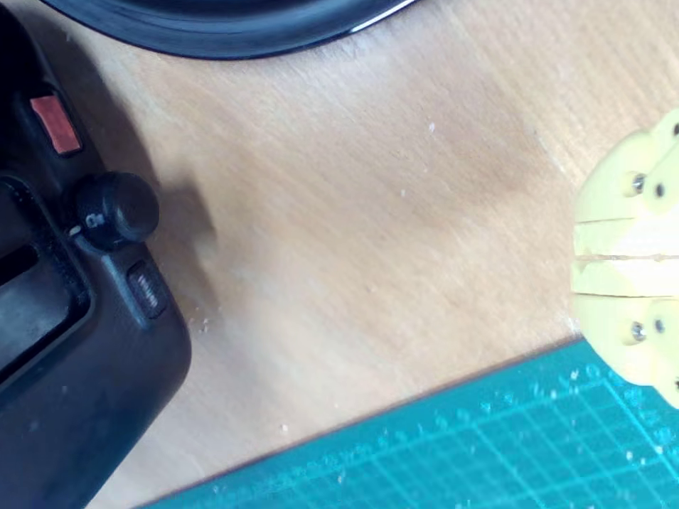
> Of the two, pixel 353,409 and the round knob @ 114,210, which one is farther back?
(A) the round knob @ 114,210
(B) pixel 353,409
(B) pixel 353,409
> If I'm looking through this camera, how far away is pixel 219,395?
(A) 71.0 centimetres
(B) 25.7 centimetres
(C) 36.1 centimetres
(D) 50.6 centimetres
(C) 36.1 centimetres
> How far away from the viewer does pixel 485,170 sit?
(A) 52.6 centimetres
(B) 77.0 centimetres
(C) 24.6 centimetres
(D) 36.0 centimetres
(C) 24.6 centimetres
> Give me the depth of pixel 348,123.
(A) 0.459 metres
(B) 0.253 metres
(B) 0.253 metres
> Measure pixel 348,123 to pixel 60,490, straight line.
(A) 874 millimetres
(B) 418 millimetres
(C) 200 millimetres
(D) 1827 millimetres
(C) 200 millimetres
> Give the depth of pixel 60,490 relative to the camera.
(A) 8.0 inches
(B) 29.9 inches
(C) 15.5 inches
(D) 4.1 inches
(A) 8.0 inches
